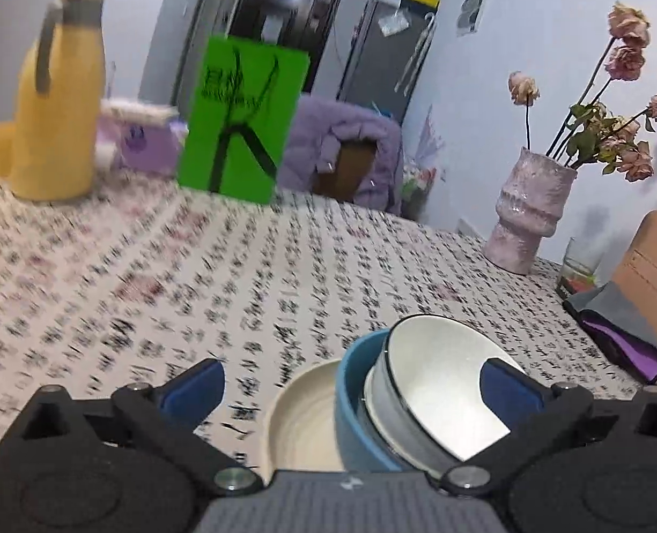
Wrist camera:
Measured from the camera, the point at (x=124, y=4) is 2.2 meters away.
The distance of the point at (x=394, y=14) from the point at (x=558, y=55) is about 2.0 meters.
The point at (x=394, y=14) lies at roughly 2.8 meters from the camera.
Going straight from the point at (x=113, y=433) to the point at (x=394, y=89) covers 3.4 meters.
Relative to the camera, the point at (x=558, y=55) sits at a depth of 1.2 meters.
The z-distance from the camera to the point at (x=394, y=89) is 3.1 meters.
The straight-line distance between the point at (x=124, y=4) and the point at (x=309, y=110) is 2.2 meters.
